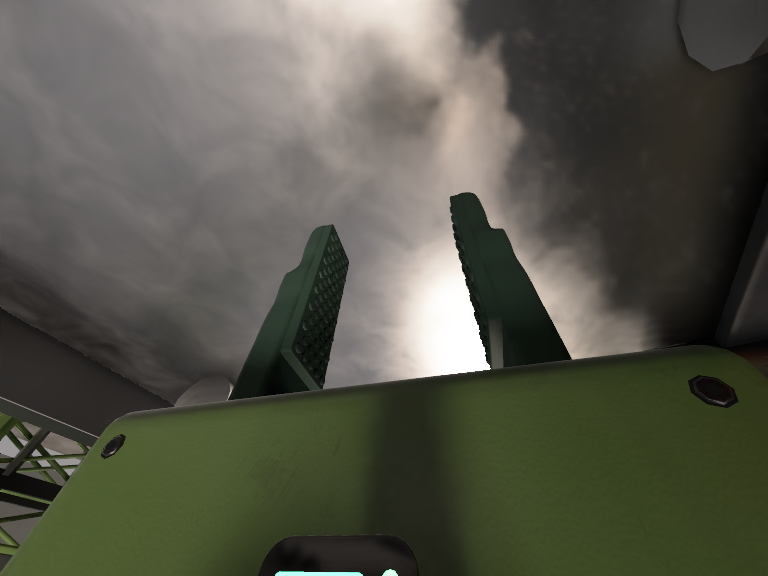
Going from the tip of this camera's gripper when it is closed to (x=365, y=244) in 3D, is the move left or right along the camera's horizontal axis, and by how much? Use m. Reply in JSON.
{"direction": "left", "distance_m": 0.020}

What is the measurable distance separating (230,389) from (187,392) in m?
0.06

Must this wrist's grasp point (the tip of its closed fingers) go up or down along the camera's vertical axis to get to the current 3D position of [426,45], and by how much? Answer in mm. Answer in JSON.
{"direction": "up", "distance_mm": 95}

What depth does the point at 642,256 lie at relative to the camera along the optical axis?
0.775ft

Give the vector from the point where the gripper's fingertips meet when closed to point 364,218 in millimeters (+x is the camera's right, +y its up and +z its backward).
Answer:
(-20, 20, -82)

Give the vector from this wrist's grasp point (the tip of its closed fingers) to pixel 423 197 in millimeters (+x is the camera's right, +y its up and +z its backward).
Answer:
(23, 32, -69)

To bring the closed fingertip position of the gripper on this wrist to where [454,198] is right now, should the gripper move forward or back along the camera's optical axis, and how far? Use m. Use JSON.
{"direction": "back", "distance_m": 0.022}

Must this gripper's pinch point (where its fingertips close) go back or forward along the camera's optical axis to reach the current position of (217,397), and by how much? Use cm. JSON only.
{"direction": "forward", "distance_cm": 20.8}

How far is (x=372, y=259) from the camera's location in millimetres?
249

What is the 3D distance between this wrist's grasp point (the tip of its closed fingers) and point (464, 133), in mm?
87

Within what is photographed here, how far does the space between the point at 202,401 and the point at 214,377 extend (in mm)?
32

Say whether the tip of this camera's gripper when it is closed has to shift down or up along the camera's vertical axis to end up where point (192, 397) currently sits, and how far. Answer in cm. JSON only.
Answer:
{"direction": "down", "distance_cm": 16.2}

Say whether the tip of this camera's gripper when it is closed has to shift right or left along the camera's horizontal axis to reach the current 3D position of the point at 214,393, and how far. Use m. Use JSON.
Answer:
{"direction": "left", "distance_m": 0.206}

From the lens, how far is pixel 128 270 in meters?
0.27

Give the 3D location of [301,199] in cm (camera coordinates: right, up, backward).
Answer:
(-6.0, 6.4, -21.7)

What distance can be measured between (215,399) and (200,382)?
0.04 m

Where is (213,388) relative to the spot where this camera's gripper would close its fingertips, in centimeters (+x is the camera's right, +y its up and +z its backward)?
(-21.0, -15.2, -21.9)

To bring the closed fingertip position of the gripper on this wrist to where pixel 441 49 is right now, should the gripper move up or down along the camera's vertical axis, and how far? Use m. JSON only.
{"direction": "up", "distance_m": 0.094}

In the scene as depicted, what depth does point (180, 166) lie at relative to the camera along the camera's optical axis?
0.20m

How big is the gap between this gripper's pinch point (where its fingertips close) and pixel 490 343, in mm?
84
